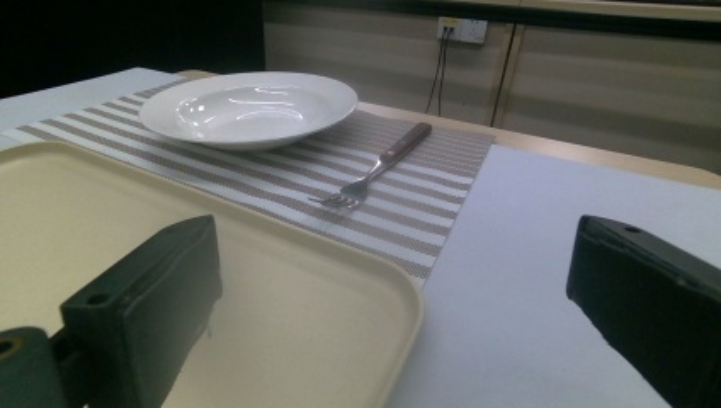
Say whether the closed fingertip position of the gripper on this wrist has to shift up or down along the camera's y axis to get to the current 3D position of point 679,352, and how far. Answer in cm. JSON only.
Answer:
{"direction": "down", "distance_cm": 1.7}

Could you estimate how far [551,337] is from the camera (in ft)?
0.607

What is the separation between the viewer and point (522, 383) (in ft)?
0.538

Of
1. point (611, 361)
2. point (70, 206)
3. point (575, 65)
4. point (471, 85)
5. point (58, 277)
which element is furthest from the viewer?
point (471, 85)

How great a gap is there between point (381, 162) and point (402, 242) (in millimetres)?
108

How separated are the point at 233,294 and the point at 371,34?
145.2cm

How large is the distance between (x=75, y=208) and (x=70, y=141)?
14.4cm

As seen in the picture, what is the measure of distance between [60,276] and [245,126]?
224mm

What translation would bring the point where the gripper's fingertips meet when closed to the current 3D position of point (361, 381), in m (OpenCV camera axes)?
(-0.008, 0.070, 0.046)

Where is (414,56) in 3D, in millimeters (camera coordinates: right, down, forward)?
(211, -570, 1435)

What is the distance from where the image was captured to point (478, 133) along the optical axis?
1.410ft

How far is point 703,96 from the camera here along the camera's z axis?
114.9cm

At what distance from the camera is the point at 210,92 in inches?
16.59

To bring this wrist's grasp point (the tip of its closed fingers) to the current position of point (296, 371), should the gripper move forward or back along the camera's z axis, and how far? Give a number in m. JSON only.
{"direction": "forward", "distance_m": 0.050}

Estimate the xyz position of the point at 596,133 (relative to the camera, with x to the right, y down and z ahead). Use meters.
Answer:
(0.852, -0.253, 1.326)

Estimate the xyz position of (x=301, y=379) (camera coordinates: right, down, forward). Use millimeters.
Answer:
(-25, 77, 160)

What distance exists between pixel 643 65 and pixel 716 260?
1257mm

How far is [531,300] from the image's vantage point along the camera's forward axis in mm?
206

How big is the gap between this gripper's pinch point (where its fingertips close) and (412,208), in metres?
0.171

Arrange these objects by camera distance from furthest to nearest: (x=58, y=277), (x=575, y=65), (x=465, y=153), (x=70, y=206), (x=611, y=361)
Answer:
(x=575, y=65) > (x=465, y=153) > (x=70, y=206) > (x=58, y=277) > (x=611, y=361)

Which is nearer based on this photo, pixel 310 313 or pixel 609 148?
pixel 310 313

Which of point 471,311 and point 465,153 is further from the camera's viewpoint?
point 465,153

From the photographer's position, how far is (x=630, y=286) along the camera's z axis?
0.064 metres

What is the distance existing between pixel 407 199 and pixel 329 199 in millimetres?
61

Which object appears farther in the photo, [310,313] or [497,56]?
[497,56]

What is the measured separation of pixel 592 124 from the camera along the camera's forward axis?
4.318 feet

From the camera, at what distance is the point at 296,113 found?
41.8 cm
